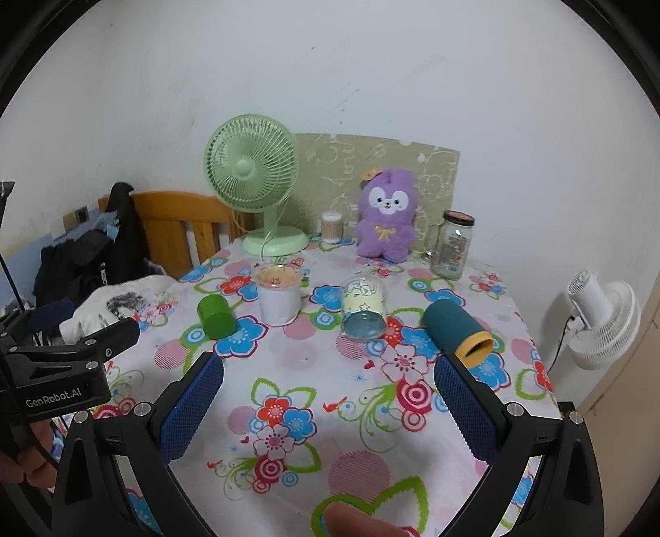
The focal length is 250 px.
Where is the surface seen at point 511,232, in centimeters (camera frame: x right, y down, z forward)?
(50.1, -13.6, 55.4)

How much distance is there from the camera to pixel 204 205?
72.2 centimetres

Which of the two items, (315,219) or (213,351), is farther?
(315,219)

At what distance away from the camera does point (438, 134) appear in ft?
1.64

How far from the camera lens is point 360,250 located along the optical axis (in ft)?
1.96

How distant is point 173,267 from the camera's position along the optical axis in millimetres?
908

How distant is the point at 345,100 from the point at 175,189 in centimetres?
66.0

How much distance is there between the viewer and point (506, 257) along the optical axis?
0.59 metres

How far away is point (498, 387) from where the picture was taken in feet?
0.88

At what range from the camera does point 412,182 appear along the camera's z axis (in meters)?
0.56

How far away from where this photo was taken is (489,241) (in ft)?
1.92

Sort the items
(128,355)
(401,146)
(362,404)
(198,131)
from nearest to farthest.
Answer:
(362,404) < (128,355) < (401,146) < (198,131)

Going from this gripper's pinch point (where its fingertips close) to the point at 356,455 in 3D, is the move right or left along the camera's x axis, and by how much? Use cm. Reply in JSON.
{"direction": "right", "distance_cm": 2.7}

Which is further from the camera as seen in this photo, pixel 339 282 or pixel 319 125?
pixel 319 125

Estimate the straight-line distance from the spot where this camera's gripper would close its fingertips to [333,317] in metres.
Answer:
0.27

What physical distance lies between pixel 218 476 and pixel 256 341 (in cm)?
19.9

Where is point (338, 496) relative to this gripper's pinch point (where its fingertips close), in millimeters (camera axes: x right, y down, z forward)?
(9, 157, 40)

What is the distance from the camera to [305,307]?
1.384 ft

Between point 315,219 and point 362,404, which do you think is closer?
point 362,404

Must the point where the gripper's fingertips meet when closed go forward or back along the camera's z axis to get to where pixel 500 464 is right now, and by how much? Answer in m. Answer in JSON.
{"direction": "back", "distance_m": 0.087}

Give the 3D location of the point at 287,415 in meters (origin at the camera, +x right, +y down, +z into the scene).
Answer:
(-0.044, 0.145, 0.248)

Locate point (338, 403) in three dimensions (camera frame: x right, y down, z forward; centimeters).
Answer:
(1.2, 13.7, 26.5)

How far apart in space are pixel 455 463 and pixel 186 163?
99.9 cm

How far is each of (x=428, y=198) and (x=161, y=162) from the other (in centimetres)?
91.5

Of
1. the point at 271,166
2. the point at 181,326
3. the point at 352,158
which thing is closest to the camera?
the point at 181,326

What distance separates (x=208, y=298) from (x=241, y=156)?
0.29m

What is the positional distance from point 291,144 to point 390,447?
50.9cm
